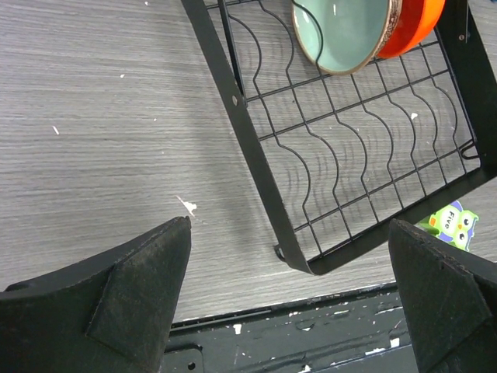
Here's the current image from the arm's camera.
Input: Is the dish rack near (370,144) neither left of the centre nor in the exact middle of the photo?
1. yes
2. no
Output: 1
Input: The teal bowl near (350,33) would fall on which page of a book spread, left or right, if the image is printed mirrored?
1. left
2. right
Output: 1
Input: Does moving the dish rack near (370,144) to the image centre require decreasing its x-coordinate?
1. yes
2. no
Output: 1
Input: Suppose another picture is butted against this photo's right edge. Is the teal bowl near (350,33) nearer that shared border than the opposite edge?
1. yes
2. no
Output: 1
